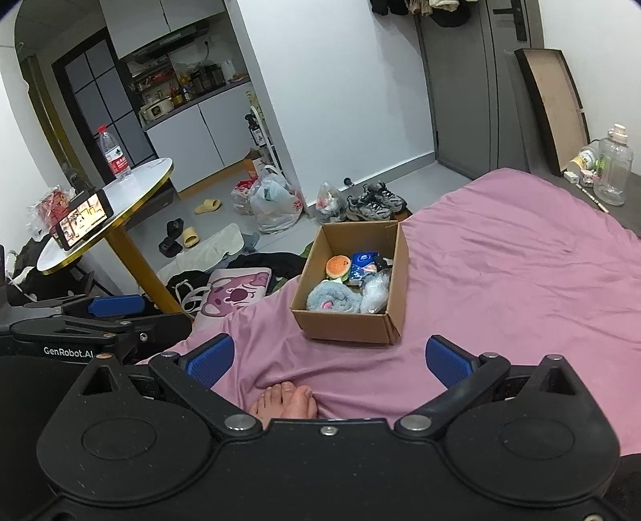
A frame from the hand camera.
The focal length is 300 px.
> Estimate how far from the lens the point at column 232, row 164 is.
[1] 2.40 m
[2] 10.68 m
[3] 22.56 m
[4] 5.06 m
[1]
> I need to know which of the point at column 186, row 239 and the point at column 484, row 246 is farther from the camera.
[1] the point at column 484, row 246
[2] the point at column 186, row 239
[2]
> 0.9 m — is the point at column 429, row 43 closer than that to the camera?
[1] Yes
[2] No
[2]
